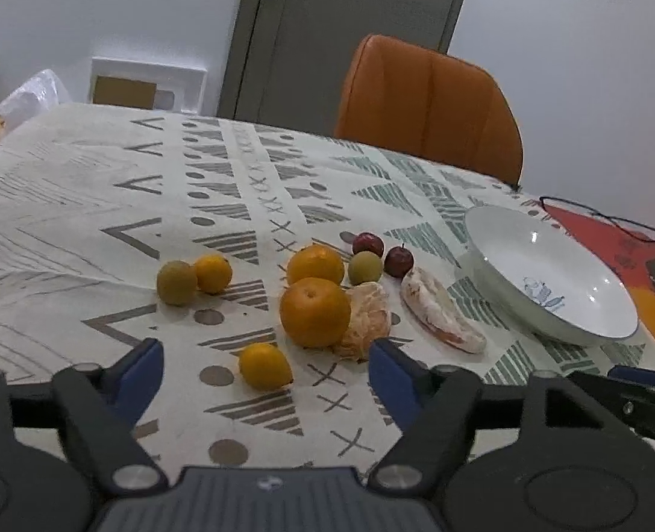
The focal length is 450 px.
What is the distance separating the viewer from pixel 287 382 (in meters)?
0.231

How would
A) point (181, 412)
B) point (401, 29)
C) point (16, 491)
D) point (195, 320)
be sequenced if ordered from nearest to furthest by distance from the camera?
point (16, 491) < point (181, 412) < point (195, 320) < point (401, 29)

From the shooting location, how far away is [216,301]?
27.6 centimetres

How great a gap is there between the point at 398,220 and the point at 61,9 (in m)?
1.632

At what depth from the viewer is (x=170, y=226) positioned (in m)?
0.312

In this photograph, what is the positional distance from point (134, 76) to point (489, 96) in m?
1.288

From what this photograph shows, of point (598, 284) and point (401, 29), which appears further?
point (401, 29)

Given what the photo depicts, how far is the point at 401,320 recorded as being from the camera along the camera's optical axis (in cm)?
31.8

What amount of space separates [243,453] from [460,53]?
185.8 centimetres

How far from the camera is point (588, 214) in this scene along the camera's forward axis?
776 mm

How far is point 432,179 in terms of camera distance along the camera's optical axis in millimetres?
585

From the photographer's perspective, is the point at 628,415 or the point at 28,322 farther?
the point at 28,322

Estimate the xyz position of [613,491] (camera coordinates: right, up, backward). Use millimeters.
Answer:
(46, -35, -53)

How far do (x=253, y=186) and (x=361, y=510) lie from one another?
0.387 metres

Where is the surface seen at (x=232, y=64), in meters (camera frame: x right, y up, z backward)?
(-0.353, 0.784, -1.589)

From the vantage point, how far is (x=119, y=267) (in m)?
0.266

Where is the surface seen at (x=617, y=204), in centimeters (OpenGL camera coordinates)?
(75.9, 14.3, -97.8)

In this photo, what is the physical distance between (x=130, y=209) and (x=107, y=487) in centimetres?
29.9

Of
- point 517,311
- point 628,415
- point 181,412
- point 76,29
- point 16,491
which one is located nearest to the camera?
point 16,491

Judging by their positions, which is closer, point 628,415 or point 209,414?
point 628,415

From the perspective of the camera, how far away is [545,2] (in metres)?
1.172

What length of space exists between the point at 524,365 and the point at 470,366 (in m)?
0.054

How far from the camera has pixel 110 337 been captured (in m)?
0.221
